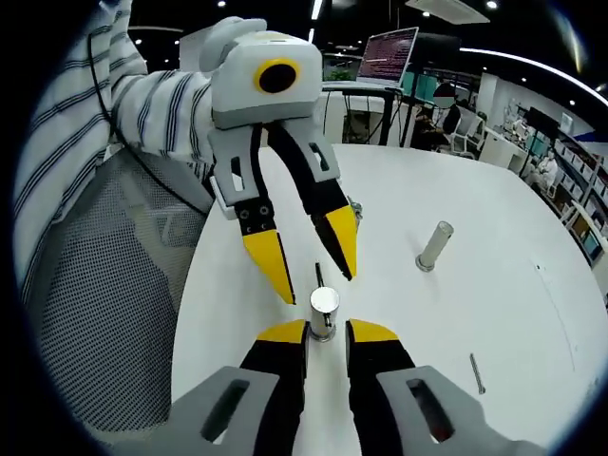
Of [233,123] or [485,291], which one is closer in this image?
[233,123]

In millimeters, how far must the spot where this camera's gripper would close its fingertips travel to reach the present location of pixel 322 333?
34

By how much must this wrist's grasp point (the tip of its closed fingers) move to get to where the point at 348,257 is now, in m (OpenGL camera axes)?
(0.016, 0.045, -0.004)

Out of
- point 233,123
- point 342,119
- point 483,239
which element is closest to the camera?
point 233,123

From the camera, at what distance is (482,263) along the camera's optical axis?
0.22 meters

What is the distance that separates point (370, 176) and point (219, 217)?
288 millimetres

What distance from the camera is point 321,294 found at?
128mm

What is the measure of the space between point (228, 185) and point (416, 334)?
20.7 centimetres

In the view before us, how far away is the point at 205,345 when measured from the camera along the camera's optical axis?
0.491ft

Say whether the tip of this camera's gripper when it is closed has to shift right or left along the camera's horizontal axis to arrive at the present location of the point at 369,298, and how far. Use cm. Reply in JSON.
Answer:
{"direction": "right", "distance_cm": 5.0}

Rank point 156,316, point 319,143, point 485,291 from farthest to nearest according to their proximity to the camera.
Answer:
point 485,291 > point 156,316 > point 319,143

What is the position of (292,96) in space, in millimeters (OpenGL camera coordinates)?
(-16, 88, -108)

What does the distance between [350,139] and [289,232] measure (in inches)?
88.89

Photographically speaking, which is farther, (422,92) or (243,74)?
(422,92)

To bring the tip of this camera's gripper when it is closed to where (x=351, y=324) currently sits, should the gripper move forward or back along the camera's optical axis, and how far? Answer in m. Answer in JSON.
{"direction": "back", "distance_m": 0.019}

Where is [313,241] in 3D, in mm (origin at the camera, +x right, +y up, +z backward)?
(-4, -11, -253)

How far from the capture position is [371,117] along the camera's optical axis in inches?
72.57

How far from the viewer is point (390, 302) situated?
191 millimetres

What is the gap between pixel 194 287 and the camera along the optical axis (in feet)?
0.64

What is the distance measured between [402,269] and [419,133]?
7.181 feet

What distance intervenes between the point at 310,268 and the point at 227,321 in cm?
10.7

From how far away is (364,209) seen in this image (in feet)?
0.99

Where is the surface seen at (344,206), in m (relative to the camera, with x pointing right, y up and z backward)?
(0.018, 0.018, -0.134)

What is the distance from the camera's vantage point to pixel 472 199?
35.2 centimetres

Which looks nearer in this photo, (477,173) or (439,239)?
(439,239)

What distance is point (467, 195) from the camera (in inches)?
14.24
